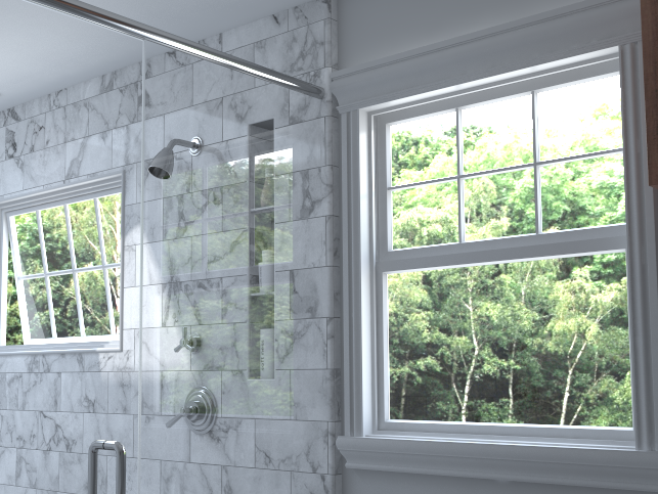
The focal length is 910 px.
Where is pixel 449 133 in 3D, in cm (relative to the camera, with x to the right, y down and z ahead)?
(214, -201, 1617)

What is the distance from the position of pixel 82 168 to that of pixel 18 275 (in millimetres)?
861

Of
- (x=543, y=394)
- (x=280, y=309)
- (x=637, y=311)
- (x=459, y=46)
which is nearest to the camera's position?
(x=637, y=311)

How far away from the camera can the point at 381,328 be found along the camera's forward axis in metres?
2.81

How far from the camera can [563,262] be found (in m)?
14.7

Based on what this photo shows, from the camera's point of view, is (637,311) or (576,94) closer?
(637,311)

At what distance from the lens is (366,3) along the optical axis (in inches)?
115

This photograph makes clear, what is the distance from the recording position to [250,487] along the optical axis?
17.0 feet

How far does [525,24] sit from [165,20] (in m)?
1.32

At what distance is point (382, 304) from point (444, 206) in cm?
1313

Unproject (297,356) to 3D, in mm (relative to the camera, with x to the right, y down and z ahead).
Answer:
(-203, 703, 5798)

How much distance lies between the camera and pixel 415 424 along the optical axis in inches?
106

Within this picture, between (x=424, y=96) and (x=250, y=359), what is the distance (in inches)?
127

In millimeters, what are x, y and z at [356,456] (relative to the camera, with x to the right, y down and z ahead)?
(84, 635, 2725)

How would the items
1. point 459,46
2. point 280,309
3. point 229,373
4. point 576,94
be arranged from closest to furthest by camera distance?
point 459,46 → point 229,373 → point 280,309 → point 576,94

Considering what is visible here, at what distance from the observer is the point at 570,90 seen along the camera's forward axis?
15.7 m

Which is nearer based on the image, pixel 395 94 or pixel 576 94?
pixel 395 94

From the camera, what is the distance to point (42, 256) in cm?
620

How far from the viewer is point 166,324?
5.68 metres

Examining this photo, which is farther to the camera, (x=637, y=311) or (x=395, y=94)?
(x=395, y=94)

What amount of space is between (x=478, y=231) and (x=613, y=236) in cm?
1318

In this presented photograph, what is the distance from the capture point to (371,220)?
2853mm

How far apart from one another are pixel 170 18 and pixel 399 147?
13328mm
